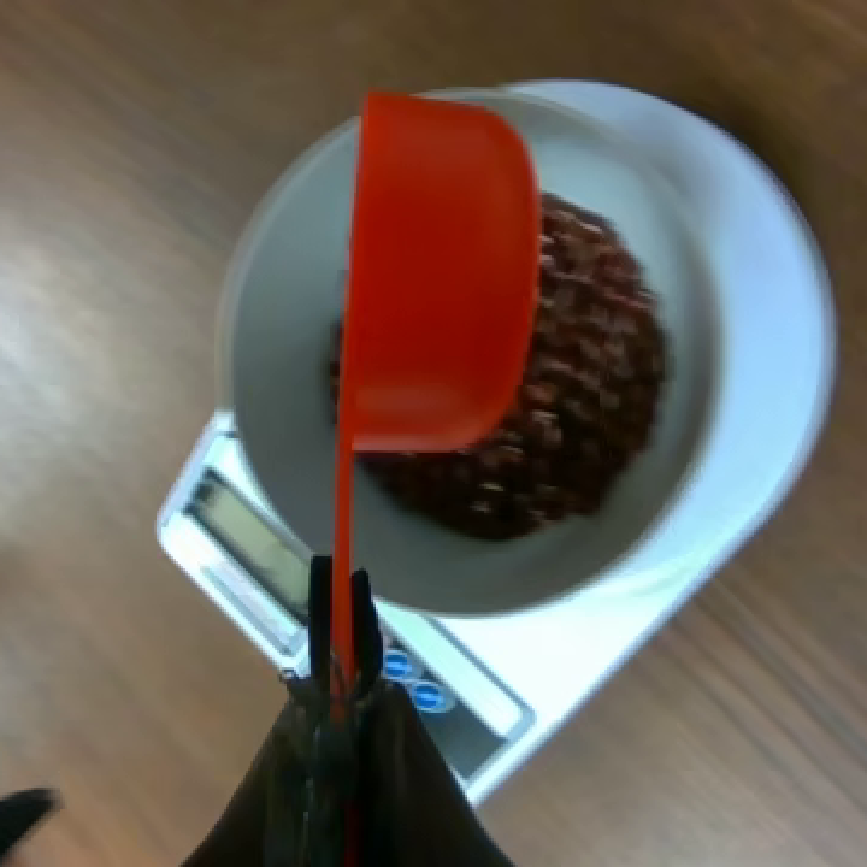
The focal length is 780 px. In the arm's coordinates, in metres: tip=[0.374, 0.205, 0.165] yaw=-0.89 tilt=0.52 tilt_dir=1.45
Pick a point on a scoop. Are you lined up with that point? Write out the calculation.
Scoop: at (429, 266)
Where the gripper would land: (532, 538)
Offset right in the image ≈ 0.009 m (as if seen from straight overhead; perspective puts the point's pixel left of the landing spot)
Offset up in the image ≈ 0.053 m
Image right, in the arm's axes = (cos(yaw), sin(yaw)) = (cos(-0.89), sin(-0.89)) = (0.629, -0.777)
Image up, in the arm's axes = (-sin(yaw), cos(yaw)) = (0.777, 0.629)
Move = offset right × image right + offset up × image up = 0.009 × (0.629, -0.777) + 0.053 × (0.777, 0.629) = (0.047, 0.026) m
Target = tip + move = (0.374, 0.205) + (0.047, 0.026) = (0.421, 0.231) m
Distance to move = √(0.047² + 0.026²) = 0.054 m
Lined up (within 0.02 m)? 0.054 ≥ 0.02, so no
